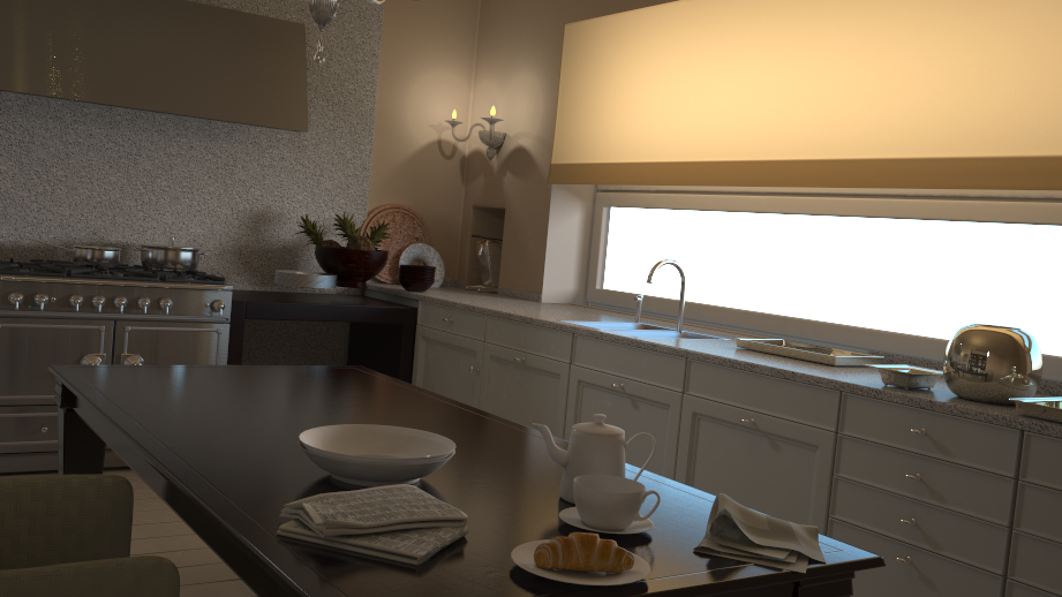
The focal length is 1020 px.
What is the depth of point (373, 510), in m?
1.51
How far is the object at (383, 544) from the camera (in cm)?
150.0
